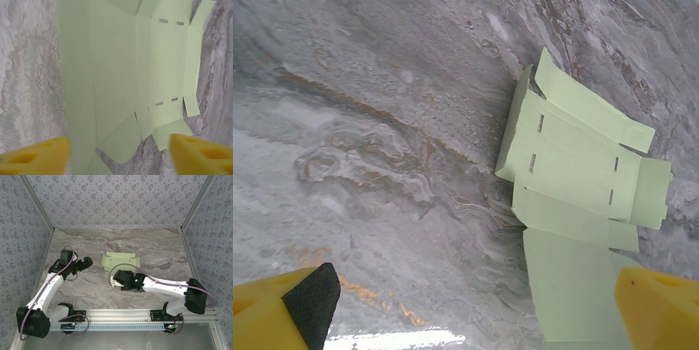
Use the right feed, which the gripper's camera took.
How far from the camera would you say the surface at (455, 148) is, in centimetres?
25.5 centimetres
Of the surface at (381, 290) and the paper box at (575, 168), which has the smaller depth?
The surface at (381, 290)
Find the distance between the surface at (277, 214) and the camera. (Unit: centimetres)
18.6 centimetres
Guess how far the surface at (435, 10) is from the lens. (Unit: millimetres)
248 millimetres
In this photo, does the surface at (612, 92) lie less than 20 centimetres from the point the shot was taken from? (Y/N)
N
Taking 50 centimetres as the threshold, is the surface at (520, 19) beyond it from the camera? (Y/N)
N
